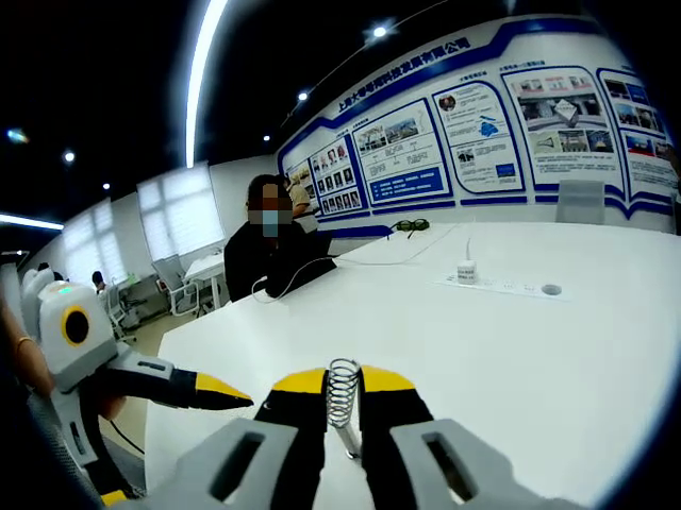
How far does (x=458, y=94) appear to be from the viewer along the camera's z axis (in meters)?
1.413

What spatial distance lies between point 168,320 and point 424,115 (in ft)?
15.488

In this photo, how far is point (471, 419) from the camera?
13.7 cm

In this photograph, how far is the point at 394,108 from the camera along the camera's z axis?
1.999 meters

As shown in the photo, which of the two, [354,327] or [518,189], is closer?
[354,327]

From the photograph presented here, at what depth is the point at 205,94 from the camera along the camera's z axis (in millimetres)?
1909

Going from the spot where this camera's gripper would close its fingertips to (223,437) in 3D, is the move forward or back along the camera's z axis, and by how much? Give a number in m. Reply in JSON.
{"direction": "back", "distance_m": 0.081}

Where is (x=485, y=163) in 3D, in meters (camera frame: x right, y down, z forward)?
(1.258, -0.889, 1.563)

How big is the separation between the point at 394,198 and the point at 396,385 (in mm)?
2687

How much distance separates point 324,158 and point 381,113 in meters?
1.336

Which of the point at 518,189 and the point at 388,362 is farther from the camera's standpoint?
the point at 518,189

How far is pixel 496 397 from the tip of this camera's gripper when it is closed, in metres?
0.154

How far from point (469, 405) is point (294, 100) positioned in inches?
159.48

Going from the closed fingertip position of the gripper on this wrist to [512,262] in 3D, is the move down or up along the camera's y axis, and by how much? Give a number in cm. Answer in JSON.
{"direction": "up", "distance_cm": 6.1}

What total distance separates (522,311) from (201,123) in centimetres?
418.6

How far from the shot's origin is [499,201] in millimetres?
1607

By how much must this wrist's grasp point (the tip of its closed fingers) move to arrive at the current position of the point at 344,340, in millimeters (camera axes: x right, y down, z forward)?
(-5, 54, 194)

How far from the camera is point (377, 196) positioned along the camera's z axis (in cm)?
276.4

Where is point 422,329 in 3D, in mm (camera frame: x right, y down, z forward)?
(110, 95, 293)

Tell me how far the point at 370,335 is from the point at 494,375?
18.6 cm

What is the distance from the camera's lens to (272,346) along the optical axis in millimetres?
342

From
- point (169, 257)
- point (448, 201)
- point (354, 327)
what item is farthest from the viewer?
point (169, 257)

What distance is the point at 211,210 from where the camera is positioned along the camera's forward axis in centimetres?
384.8

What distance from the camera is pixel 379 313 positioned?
0.370 meters

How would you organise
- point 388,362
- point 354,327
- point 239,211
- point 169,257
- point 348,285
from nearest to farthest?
point 388,362
point 354,327
point 348,285
point 169,257
point 239,211

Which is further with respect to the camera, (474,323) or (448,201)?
(448,201)

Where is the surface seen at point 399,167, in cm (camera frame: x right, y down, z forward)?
(62.2, -108.2, 232.3)
